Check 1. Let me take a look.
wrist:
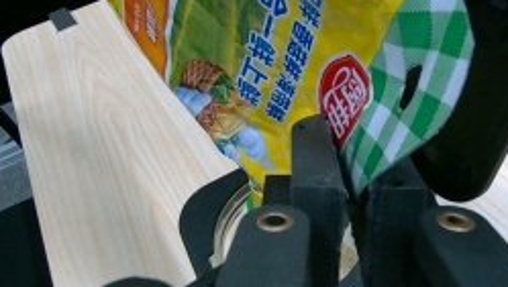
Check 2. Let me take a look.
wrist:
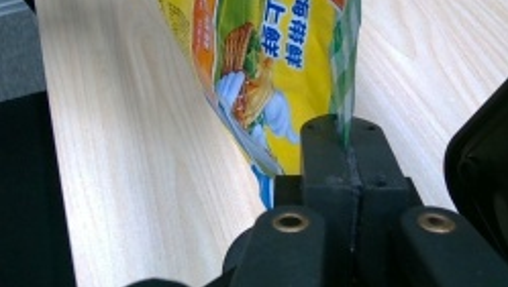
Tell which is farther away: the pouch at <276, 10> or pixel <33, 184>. Pixel <33, 184>
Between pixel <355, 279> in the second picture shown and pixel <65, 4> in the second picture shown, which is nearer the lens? Pixel <355, 279> in the second picture shown
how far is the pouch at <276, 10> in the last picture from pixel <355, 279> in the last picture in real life 7 cm
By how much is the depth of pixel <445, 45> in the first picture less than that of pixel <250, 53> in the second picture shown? 7 cm
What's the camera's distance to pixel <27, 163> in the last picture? 37 cm
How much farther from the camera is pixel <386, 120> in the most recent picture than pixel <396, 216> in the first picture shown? 20 cm
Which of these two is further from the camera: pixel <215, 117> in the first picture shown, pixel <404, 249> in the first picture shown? Pixel <215, 117> in the first picture shown
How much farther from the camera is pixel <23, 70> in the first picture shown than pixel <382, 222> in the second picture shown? 36 cm
